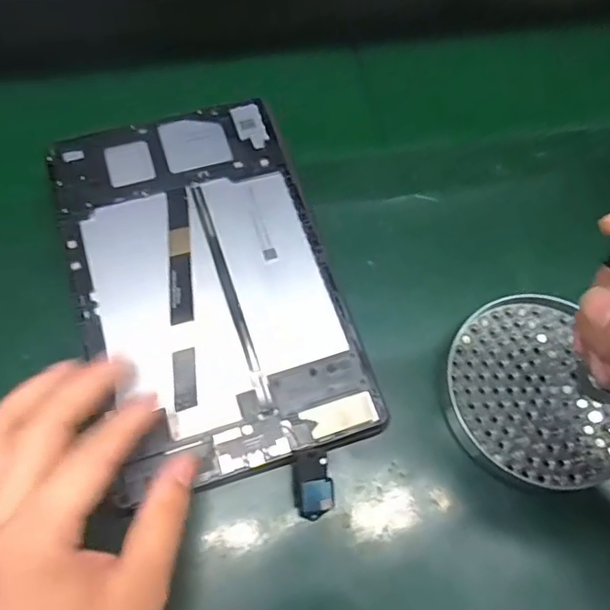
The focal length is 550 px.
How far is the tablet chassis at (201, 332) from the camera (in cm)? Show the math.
Opposite edges: (226, 105), (311, 520)
Physical span ~ 25.5 cm
Span in the image = sqrt((311 - 226)**2 + (520 - 105)**2) = 424 px
Depth = focal length * physical span / span in the image = 550 * 25.5 / 424 = 33.1 cm
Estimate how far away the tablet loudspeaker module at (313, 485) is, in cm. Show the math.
Opposite edges: (308, 450), (316, 520)
Physical span ~ 3.8 cm
Span in the image = sqrt((316 - 308)**2 + (520 - 450)**2) = 70 px
Depth = focal length * physical span / span in the image = 550 * 3.8 / 70 = 29.9 cm
